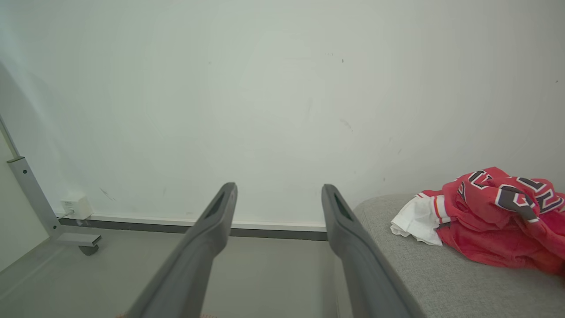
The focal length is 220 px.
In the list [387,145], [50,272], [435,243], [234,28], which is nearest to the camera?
[435,243]

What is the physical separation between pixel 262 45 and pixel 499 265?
610mm

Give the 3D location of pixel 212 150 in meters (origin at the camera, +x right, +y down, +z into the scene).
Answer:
(-0.221, -0.080, 0.687)

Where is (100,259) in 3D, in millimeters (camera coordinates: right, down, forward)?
(-651, 301, 751)

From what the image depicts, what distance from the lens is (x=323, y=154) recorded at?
0.648m

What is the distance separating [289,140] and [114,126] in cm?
57.4

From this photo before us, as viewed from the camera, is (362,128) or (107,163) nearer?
(362,128)

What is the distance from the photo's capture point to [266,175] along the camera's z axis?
703mm

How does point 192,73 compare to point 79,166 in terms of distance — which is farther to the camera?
point 79,166

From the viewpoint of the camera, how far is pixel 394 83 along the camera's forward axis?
54.1 centimetres

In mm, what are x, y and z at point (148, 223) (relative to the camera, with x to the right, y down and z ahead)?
(-529, 190, 847)

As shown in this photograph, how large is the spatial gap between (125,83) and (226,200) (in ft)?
2.461

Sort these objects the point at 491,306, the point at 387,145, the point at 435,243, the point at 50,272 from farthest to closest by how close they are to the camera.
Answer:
the point at 50,272
the point at 387,145
the point at 435,243
the point at 491,306

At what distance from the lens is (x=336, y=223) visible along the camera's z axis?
0.273 ft

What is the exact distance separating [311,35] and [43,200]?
3.279 feet

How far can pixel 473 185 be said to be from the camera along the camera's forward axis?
0.247 m

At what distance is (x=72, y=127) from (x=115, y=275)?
20.61 inches

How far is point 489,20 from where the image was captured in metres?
0.455

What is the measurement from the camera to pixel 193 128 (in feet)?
2.178

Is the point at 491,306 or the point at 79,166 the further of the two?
the point at 79,166

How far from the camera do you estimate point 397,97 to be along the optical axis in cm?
55.4

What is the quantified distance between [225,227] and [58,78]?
94.4cm

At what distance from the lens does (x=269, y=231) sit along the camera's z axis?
79.7cm
